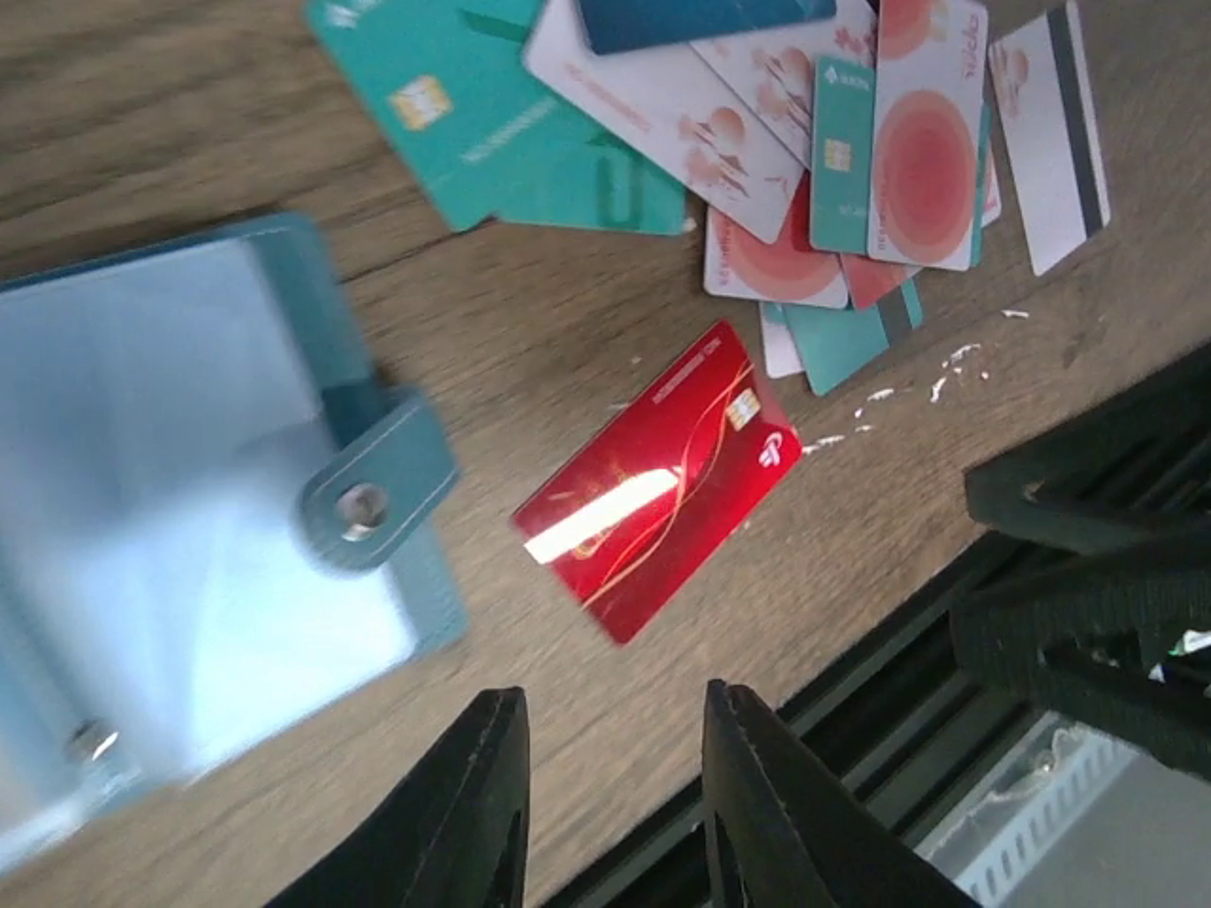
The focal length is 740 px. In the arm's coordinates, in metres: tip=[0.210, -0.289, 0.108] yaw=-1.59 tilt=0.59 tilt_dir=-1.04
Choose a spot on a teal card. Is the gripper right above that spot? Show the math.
Teal card: at (839, 341)
Where the gripper would land: (426, 565)
Gap right in the image ≈ 0.136 m
Gap up in the image ≈ 0.052 m
Image right, in the arm's axes = (cos(yaw), sin(yaw)) = (cos(-1.59), sin(-1.59)) = (-0.019, -1.000)
Image up, in the arm's axes = (-sin(yaw), cos(yaw)) = (1.000, -0.019)
Move = gap right * image right + gap up * image up = 0.136 * (-0.019, -1.000) + 0.052 * (1.000, -0.019) = (0.049, -0.137) m
Target = tip + move = (0.210, -0.289) + (0.049, -0.137) = (0.259, -0.426) m
Length of the move = sqrt(0.049^2 + (-0.137)^2) = 0.145 m
Lined up (within 0.02 m)? 0.145 >= 0.02, so no
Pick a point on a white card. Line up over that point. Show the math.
White card: at (657, 99)
Where the gripper would land: (426, 565)
Gap right in the image ≈ 0.065 m
Gap up in the image ≈ 0.112 m
Image right, in the arm's axes = (cos(yaw), sin(yaw)) = (cos(-1.59), sin(-1.59)) = (-0.019, -1.000)
Image up, in the arm's axes = (-sin(yaw), cos(yaw)) = (1.000, -0.019)
Move = gap right * image right + gap up * image up = 0.065 * (-0.019, -1.000) + 0.112 * (1.000, -0.019) = (0.111, -0.067) m
Target = tip + move = (0.210, -0.289) + (0.111, -0.067) = (0.321, -0.356) m
Length of the move = sqrt(0.111^2 + (-0.067)^2) = 0.130 m
Lined up to begin with (within 0.02 m)? 0.130 >= 0.02, so no
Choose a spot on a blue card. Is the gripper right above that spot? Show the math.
Blue card: at (629, 33)
Where the gripper would land: (426, 565)
Gap right in the image ≈ 0.056 m
Gap up in the image ≈ 0.126 m
Image right, in the arm's axes = (cos(yaw), sin(yaw)) = (cos(-1.59), sin(-1.59)) = (-0.019, -1.000)
Image up, in the arm's axes = (-sin(yaw), cos(yaw)) = (1.000, -0.019)
Move = gap right * image right + gap up * image up = 0.056 * (-0.019, -1.000) + 0.126 * (1.000, -0.019) = (0.125, -0.058) m
Target = tip + move = (0.210, -0.289) + (0.125, -0.058) = (0.335, -0.347) m
Length of the move = sqrt(0.125^2 + (-0.058)^2) = 0.138 m
Lined up (within 0.02 m)? 0.138 >= 0.02, so no
